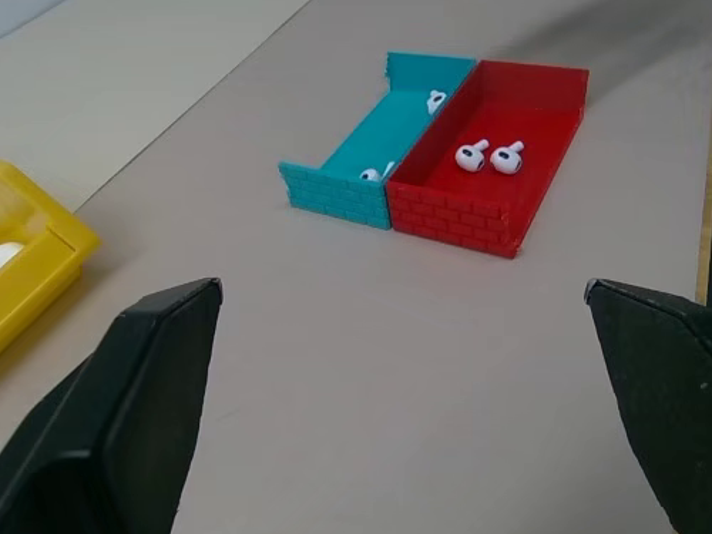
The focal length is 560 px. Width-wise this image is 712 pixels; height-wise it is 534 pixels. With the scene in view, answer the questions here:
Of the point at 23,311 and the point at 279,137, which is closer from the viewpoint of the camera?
the point at 23,311

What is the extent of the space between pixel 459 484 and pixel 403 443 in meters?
0.028

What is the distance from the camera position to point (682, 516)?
0.247ft

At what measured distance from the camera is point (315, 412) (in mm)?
247

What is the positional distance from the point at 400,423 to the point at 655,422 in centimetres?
16.2

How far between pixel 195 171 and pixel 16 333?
0.160 m

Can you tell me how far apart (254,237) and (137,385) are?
0.274m

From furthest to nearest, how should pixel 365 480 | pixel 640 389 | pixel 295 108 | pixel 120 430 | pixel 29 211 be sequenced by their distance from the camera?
pixel 295 108, pixel 29 211, pixel 365 480, pixel 640 389, pixel 120 430

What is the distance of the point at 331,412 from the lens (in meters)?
0.246

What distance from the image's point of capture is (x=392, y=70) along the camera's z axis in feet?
1.367

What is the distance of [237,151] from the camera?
40.5 cm

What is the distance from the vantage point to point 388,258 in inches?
11.96

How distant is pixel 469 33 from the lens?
46.4 cm

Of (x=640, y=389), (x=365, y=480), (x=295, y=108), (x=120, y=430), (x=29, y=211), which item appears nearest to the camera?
(x=120, y=430)

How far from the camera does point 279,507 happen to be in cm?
22.0

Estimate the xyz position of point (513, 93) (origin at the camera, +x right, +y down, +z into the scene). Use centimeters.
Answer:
(10.8, -11.9, 38.0)

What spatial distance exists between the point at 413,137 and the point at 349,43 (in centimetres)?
17.1

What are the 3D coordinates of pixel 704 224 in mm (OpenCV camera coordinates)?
(178, -22, 280)

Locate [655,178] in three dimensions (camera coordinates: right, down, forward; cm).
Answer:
(16.8, -5.0, 31.0)

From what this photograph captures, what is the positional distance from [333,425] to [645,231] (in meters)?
0.186

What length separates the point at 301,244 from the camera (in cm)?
32.4

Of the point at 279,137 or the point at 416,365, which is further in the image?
the point at 279,137
